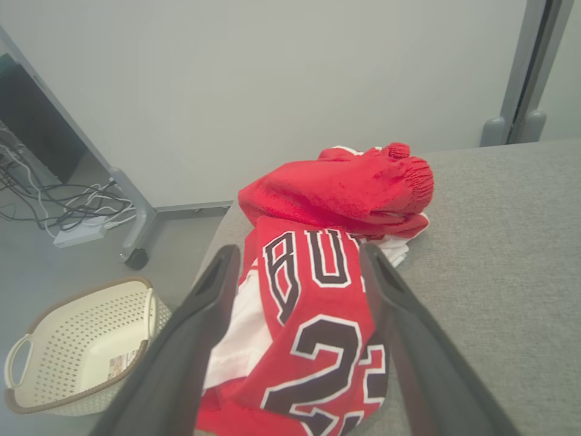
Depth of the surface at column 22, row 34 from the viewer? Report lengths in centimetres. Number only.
61.6
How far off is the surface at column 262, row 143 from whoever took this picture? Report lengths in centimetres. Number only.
70.2
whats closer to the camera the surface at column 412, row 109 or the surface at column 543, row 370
surface at column 543, row 370
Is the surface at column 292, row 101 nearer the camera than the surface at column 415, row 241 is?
no
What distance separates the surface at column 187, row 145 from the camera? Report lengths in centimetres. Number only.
76.2
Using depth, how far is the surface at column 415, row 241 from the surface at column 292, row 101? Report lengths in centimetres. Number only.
42.6
